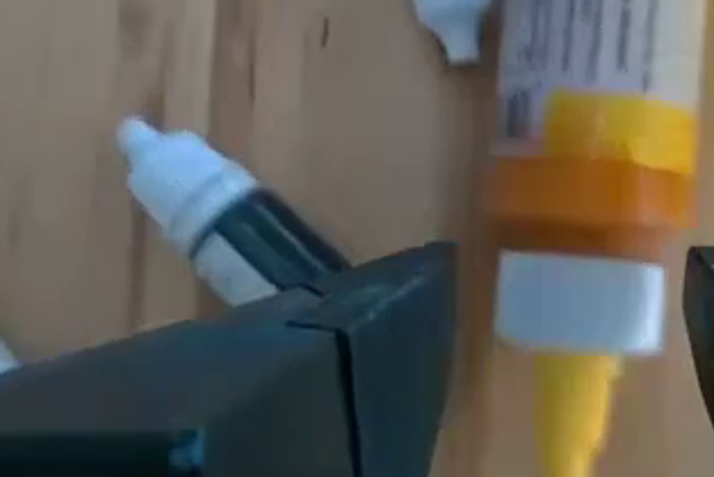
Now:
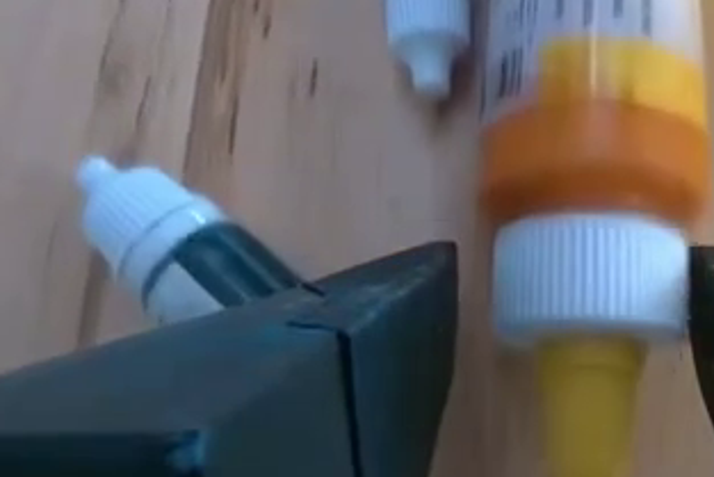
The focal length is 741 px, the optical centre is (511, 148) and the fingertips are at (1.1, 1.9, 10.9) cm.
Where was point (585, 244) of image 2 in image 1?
[579, 283]
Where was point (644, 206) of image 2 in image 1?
[633, 252]
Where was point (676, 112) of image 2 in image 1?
[668, 166]
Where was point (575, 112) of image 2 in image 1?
[575, 169]
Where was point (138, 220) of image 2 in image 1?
[181, 188]
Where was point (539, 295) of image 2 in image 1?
[537, 320]
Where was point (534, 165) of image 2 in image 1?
[536, 211]
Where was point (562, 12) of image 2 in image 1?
[569, 63]
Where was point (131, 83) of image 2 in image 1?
[151, 28]
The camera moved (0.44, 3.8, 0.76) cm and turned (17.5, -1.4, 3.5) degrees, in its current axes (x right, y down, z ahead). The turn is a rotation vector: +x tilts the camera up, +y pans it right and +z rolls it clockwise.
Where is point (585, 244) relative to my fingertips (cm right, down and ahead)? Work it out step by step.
In image 1: (579, 283)
Lens distortion: small
Without the rotation = (579, 283) rotated by (-17.5, 1.4, -3.5) degrees = (623, 534)
Disparity in y = 534 - 244 = 290 px
Pixels from centre = 534 - 148 = 386 px
Depth = (focal length * move down - pixels from centre * move ahead) / disparity = (741 * 3.8 - 386 * 0.76) / 290 = (2815.8 - 293.36) / 290 = 2522.44 / 290 = 8.7 cm
Right of the camera = (x - centre x) * depth / focal length = (585 - 511) * 8.7 / 741 = 0.9 cm
Down from the camera = (y - centre y) * depth / focal length = (244 - 148) * 8.7 / 741 = 1.1 cm
Offset = (right, down, depth) - fingertips = (0.9, 1.1, 8.7) - (1.1, 1.9, 10.9) = (-0.2, -0.8, -2.2) cm
If I closed now, would that point be between the fingertips? maybe
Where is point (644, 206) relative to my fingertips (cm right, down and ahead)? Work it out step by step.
In image 1: (633, 252)
Lens distortion: small
Without the rotation = (633, 252) rotated by (-17.5, 1.4, -3.5) degrees = (679, 493)
Disparity in y = 493 - 206 = 287 px
Pixels from centre = 493 - 148 = 345 px
Depth = (focal length * move down - pixels from centre * move ahead) / disparity = (741 * 3.8 - 345 * 0.76) / 287 = (2815.8 - 262.2) / 287 = 2553.6 / 287 = 8.9 cm
Right of the camera = (x - centre x) * depth / focal length = (644 - 511) * 8.9 / 741 = 1.6 cm
Down from the camera = (y - centre y) * depth / focal length = (206 - 148) * 8.9 / 741 = 0.7 cm
Offset = (right, down, depth) - fingertips = (1.6, 0.7, 8.9) - (1.1, 1.9, 10.9) = (0.5, -1.2, -2.0) cm
If I closed now, would that point be between the fingertips? maybe
